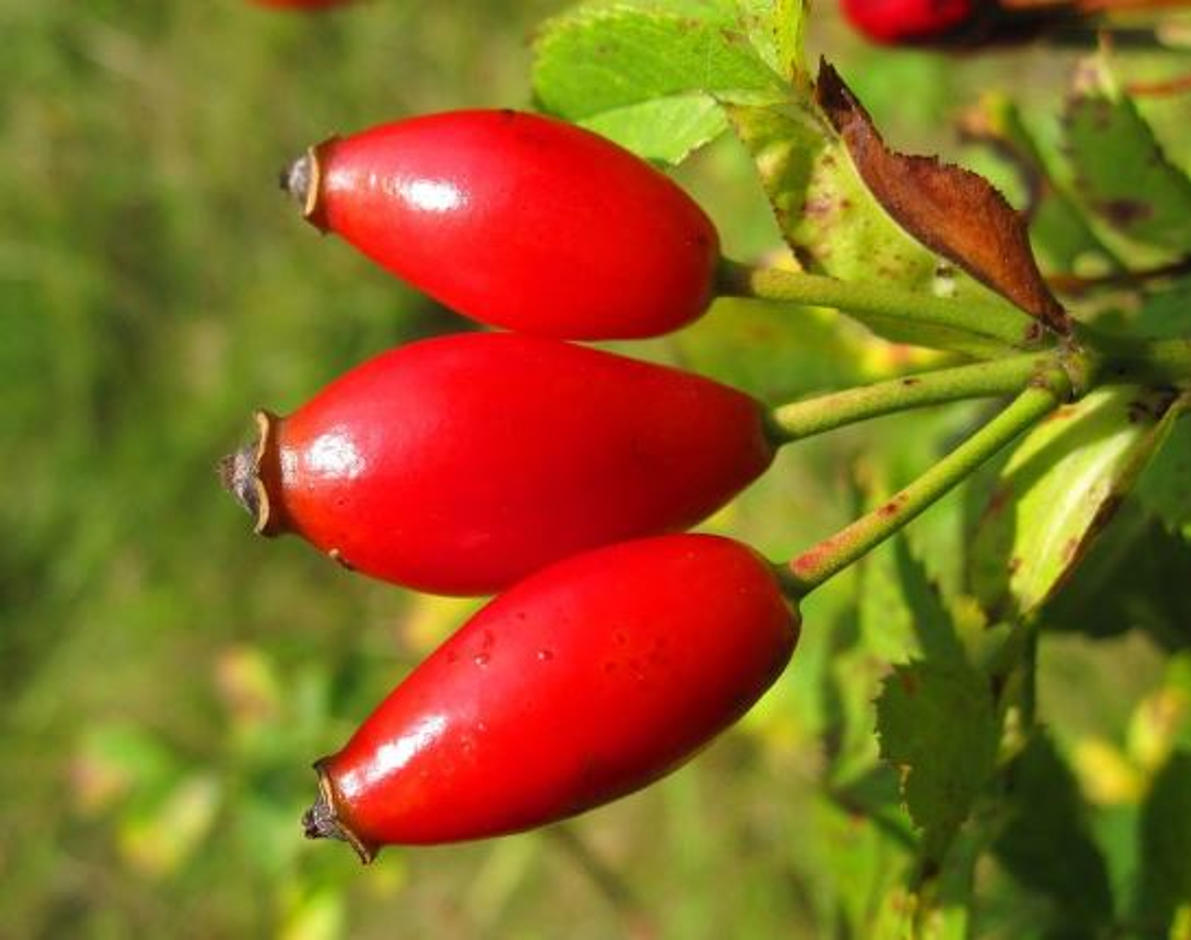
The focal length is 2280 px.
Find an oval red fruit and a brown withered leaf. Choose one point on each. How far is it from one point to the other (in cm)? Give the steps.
Oval red fruit: at (497, 460), depth ≈ 9.2 cm
Brown withered leaf: at (942, 206), depth ≈ 9.3 cm
Gap in the image plane ≈ 2.1 cm
Depth gap = 9.3 - 9.2 = 0.1 cm
Total distance = √(gap in the image plane² + depth gap²) = √(2.1² + 0.1²) = 2.1 cm
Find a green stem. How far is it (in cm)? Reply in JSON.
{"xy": [883, 304], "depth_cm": 9.7}
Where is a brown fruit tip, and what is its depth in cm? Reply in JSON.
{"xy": [254, 475], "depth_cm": 9.4}
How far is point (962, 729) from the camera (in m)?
0.098
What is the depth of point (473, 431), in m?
0.092
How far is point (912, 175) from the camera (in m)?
0.093
